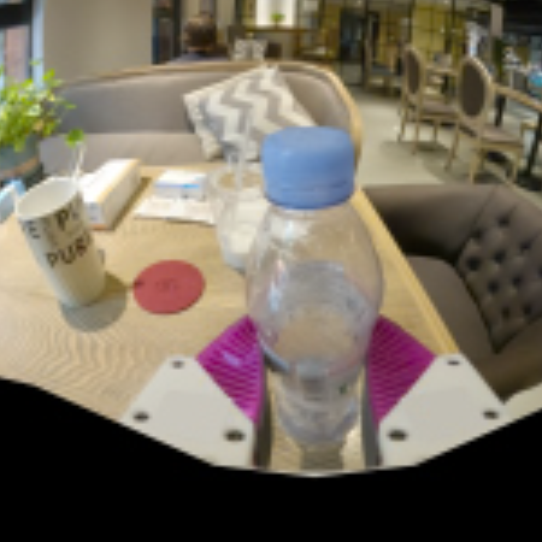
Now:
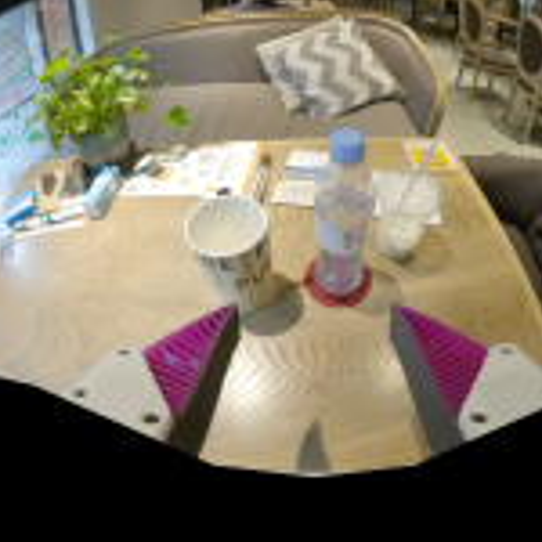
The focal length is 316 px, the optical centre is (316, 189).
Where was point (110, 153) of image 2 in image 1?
[19, 168]
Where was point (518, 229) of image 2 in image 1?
[445, 262]
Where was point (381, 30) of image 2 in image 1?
[305, 77]
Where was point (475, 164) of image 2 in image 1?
[384, 193]
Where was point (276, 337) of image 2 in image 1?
[91, 334]
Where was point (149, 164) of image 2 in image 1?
[49, 183]
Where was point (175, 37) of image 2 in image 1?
[112, 85]
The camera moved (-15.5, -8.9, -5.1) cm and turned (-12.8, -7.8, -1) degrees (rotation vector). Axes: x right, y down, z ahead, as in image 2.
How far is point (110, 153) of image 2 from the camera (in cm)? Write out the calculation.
Same point in image 1: (19, 168)
Lens distortion: too large to triangulate
Depth ≈ 55.7 cm
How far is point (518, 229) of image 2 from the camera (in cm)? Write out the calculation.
Same point in image 1: (445, 262)
Lens distortion: too large to triangulate
Depth ≈ 81.8 cm
